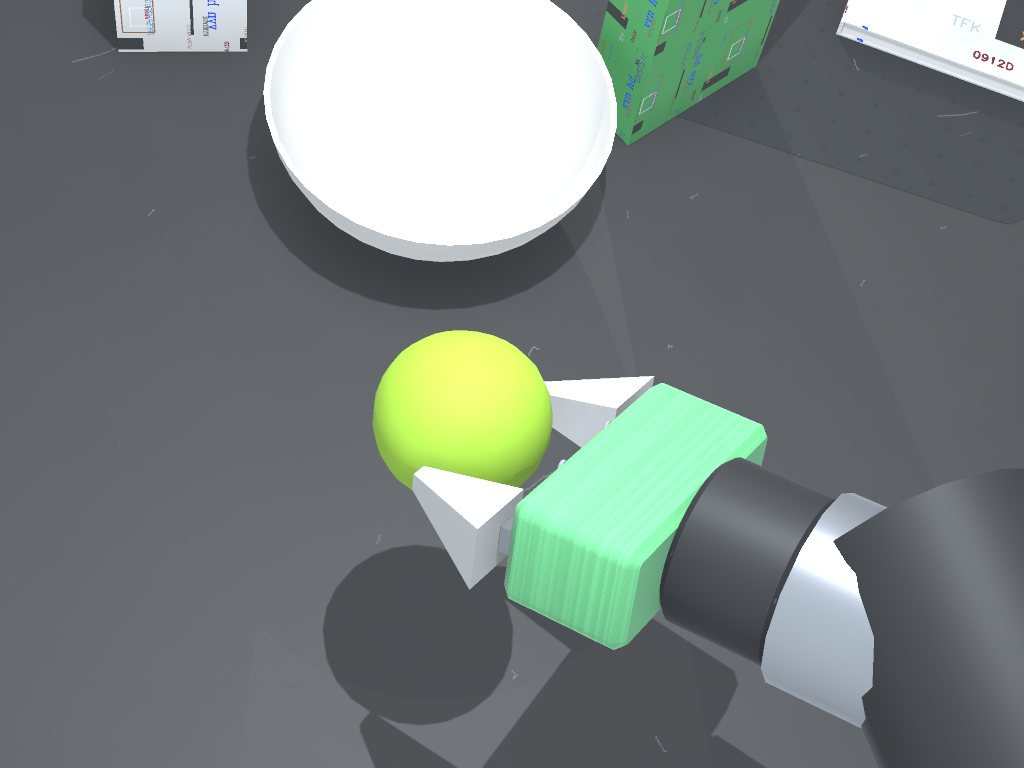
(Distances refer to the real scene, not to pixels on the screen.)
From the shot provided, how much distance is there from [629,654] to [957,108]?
39.2 cm

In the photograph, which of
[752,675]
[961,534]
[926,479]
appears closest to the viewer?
[961,534]

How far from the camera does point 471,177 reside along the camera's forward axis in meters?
0.992

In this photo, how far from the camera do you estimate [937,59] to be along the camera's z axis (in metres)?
1.069

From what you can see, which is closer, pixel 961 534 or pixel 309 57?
pixel 961 534

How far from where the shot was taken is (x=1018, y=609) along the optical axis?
0.611m

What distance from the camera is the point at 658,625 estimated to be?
882mm

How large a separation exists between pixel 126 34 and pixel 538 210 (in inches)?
9.49

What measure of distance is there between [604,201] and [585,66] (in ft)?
0.241

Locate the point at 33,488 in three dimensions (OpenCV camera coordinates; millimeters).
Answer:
(-224, 49, 878)

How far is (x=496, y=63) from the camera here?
1.006 metres

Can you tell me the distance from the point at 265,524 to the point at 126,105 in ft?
0.840

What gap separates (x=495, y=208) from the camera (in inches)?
38.69

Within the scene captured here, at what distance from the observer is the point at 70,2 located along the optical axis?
1023mm

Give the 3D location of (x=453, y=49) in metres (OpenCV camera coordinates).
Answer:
(-0.031, -0.180, 1.008)

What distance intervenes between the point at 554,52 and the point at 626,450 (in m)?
0.351

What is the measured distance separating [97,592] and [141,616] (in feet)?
0.077

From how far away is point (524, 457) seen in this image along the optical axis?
0.715 m

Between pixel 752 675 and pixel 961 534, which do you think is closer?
pixel 961 534

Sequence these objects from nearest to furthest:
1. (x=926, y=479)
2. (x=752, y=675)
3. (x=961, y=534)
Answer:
(x=961, y=534) < (x=752, y=675) < (x=926, y=479)

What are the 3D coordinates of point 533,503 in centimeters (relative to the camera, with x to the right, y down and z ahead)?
(0.8, 4.2, 66.5)

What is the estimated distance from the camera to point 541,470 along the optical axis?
915 mm
